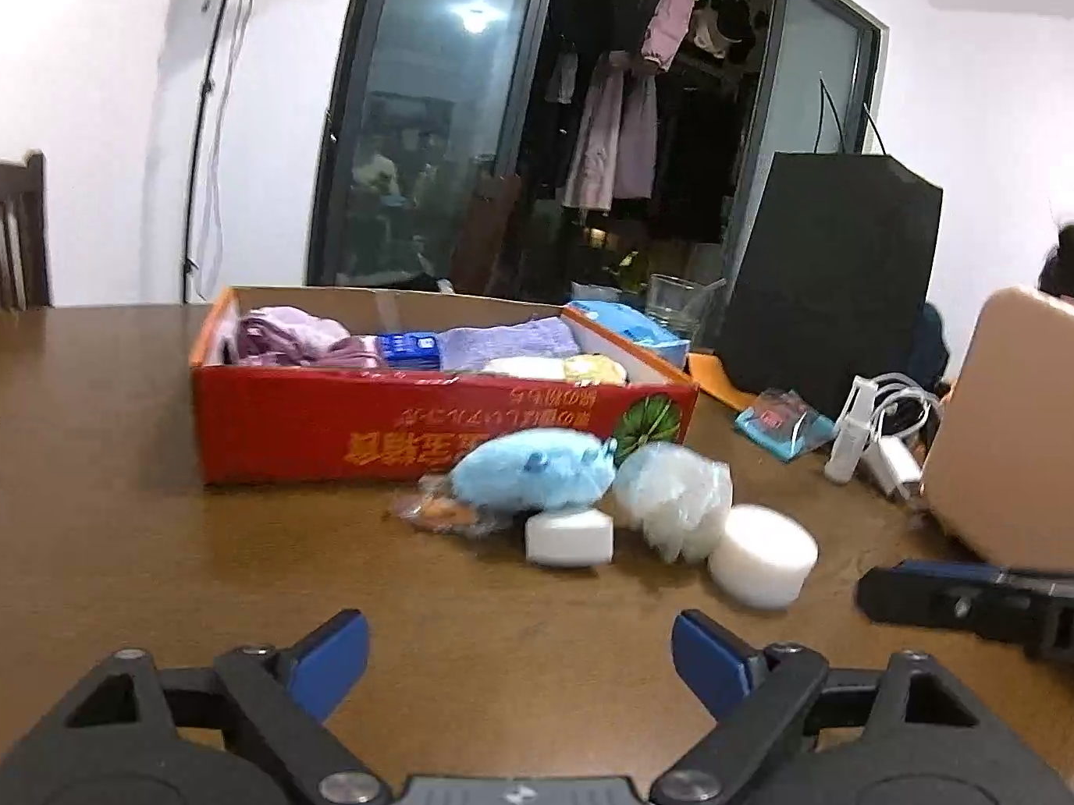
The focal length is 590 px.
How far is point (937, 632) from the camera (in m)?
0.292
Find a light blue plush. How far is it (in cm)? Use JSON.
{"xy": [531, 469], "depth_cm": 28.4}
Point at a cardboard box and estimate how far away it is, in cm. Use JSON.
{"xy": [262, 423], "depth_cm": 28.7}
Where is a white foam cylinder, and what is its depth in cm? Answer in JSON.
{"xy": [766, 554], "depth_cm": 28.6}
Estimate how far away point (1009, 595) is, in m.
0.174
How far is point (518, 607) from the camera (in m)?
0.263
